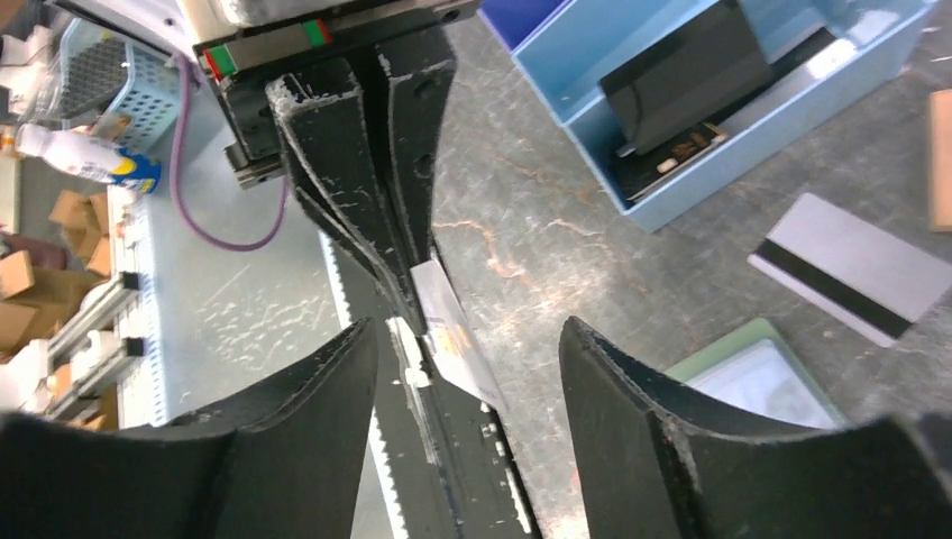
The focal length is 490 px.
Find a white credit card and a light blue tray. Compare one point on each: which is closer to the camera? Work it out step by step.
White credit card: at (455, 337), depth ≈ 18.6 cm
Light blue tray: at (775, 131), depth ≈ 27.1 cm
Depths: 18.6 < 27.1
Closer: white credit card
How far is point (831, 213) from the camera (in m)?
0.29
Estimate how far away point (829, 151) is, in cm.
29.4
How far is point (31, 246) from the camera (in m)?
2.74
